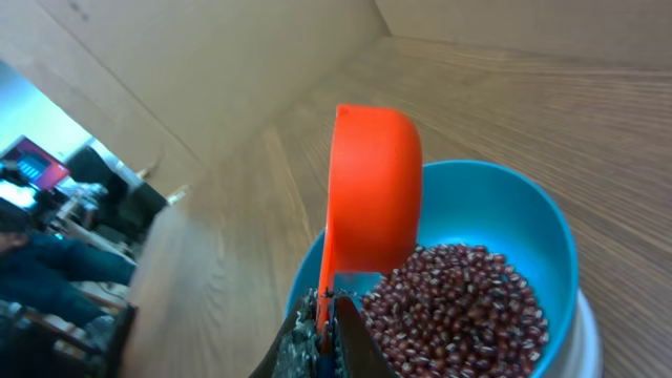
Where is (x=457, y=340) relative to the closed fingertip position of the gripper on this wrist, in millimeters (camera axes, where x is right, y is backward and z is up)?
(72, -101, -54)

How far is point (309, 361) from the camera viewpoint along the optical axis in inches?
2.37

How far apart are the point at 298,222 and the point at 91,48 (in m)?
0.67

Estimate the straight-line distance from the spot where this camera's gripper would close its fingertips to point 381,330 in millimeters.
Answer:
155

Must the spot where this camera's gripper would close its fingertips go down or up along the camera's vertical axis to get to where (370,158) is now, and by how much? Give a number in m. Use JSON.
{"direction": "up", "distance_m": 0.044}

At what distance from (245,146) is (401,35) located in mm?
485

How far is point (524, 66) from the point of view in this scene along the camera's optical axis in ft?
1.44

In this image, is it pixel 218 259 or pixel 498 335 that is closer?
pixel 498 335

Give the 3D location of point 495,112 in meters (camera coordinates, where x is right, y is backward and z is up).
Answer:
(0.194, -0.408, 0.089)

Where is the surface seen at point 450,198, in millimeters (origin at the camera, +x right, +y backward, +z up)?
(82, -239, -8)

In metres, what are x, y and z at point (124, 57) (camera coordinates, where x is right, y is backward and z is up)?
(-0.483, -0.782, 0.300)

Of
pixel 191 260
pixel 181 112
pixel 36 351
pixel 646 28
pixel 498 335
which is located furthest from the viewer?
pixel 181 112

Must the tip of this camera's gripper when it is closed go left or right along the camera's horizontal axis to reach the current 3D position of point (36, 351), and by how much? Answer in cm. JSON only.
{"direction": "left", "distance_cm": 36.1}

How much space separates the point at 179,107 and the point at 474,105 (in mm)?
717

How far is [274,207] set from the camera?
56.7 cm

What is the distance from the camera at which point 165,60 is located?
80.4 centimetres

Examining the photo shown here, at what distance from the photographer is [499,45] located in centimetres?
50.5

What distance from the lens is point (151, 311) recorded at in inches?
22.20

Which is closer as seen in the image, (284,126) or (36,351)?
(36,351)

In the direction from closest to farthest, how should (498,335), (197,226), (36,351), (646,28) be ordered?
(498,335) → (646,28) → (36,351) → (197,226)

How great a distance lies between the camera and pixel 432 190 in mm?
243

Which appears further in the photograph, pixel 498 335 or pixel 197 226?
pixel 197 226

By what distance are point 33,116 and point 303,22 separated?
3.04 metres

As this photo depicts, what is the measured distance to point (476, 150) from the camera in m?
0.38

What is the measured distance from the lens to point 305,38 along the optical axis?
0.85m

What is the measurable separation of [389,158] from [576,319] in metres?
0.16

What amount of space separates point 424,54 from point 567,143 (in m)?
0.41
